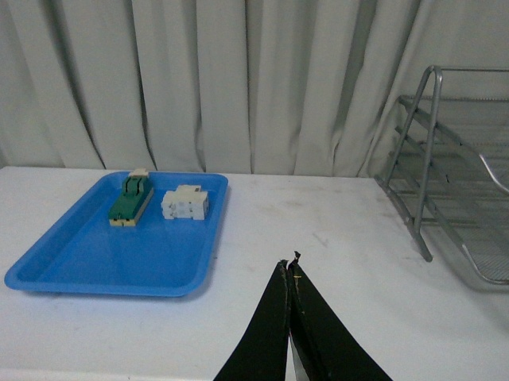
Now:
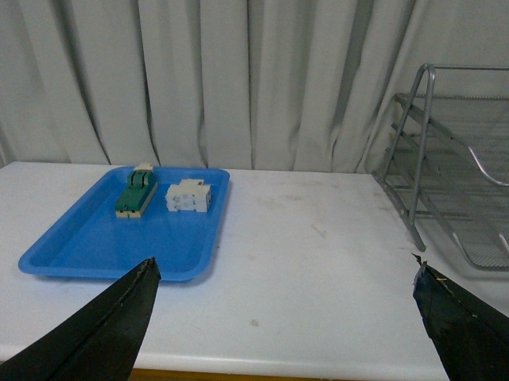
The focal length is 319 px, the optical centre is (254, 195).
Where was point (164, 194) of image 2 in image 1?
[160, 201]
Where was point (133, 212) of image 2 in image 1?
[127, 220]
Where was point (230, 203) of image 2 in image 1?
[228, 210]
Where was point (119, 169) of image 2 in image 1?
[114, 174]
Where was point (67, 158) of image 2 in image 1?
[61, 162]
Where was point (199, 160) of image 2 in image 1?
[196, 164]
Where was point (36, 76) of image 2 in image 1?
[26, 78]
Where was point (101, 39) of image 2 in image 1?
[93, 40]
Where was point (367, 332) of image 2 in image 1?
[373, 352]
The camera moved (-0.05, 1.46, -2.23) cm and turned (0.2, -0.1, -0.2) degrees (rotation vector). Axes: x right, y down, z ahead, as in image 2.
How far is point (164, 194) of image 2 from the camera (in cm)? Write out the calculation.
In image 1: (160, 201)
Lens distortion: small
Corrected for the turn = (160, 201) rotated by (-0.2, 0.1, 0.2) degrees = (161, 202)
Parallax in y = 202 - 194 = 8 px, too small to triangulate
Estimated depth: about 64.3 cm
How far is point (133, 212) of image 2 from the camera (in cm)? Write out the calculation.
In image 1: (127, 220)
Lens distortion: small
Corrected for the turn = (127, 220) rotated by (-0.2, 0.1, 0.2) degrees = (128, 221)
Parallax in y = 221 - 212 = 9 px, too small to triangulate
Estimated depth: about 56.6 cm
